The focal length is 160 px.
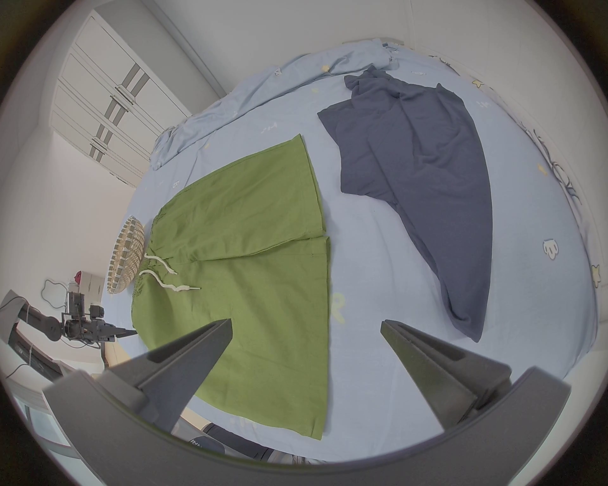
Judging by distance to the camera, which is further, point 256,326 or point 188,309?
point 188,309

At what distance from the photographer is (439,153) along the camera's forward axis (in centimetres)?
19.8

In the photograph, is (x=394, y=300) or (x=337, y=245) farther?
(x=337, y=245)

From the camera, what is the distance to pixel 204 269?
26.7 centimetres

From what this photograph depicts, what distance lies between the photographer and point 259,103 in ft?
1.60

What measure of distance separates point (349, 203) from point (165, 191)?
27.24 inches

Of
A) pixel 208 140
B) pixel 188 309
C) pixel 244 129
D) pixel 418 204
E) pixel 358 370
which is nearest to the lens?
pixel 358 370

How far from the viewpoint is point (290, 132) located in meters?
0.35

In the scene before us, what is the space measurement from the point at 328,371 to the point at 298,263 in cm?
13.7

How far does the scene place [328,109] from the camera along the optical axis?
333 mm

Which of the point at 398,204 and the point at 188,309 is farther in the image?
the point at 188,309

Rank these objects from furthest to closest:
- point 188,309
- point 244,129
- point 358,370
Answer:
point 244,129, point 188,309, point 358,370

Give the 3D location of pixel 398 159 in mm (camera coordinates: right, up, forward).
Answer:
(146, 128, 214)

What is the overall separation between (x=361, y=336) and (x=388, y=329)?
102 millimetres

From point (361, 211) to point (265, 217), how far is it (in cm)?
14.6

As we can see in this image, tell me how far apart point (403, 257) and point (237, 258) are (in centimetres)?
23.6

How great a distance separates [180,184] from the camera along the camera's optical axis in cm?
46.6

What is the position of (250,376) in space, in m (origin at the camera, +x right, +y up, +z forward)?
(-0.072, -0.177, 0.176)

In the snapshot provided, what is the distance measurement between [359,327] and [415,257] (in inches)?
4.15

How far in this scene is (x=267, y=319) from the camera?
19.8 centimetres

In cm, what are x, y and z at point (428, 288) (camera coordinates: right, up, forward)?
(14.2, -5.2, 15.6)

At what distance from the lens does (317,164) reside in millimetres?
279

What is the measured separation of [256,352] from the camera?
0.615 feet
